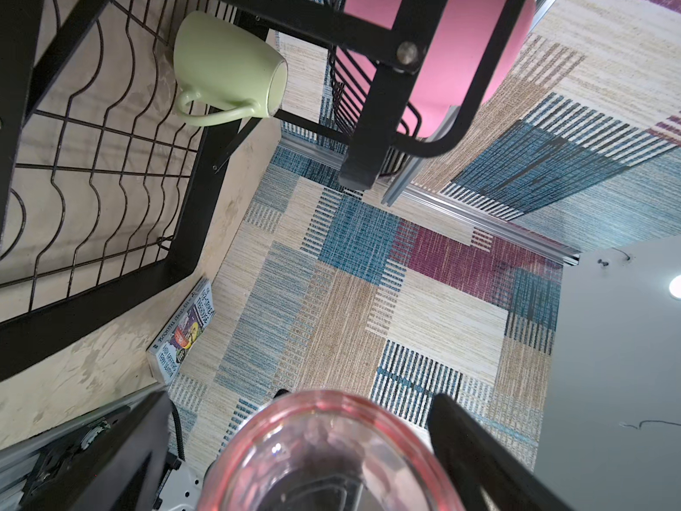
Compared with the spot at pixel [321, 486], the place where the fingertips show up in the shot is higher.
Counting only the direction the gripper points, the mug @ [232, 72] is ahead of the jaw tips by 11 inches.
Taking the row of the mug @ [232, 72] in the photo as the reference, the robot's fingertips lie below it.
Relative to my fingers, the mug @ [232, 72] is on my left.
